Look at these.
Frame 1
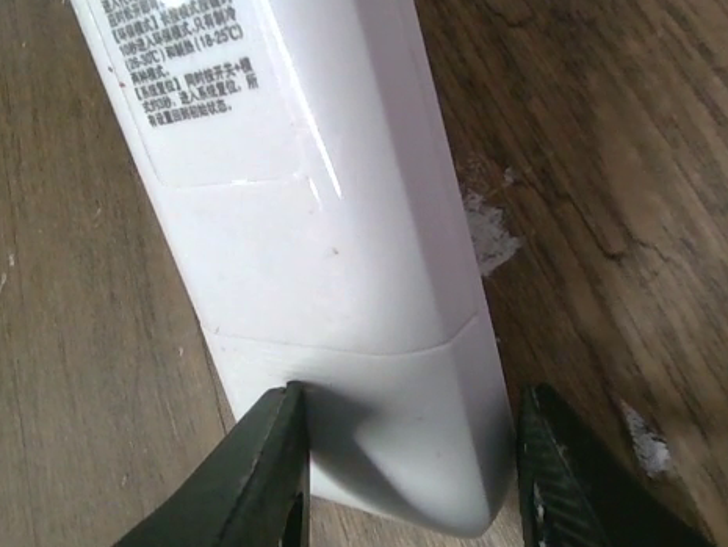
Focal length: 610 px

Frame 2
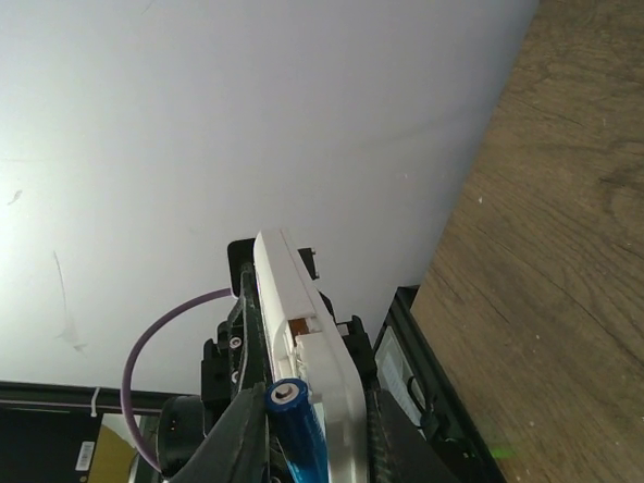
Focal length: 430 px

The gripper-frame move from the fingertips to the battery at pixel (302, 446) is 0.007 m left, 0.004 m down and 0.006 m back.
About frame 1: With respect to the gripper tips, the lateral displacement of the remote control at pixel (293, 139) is 0.019 m left.
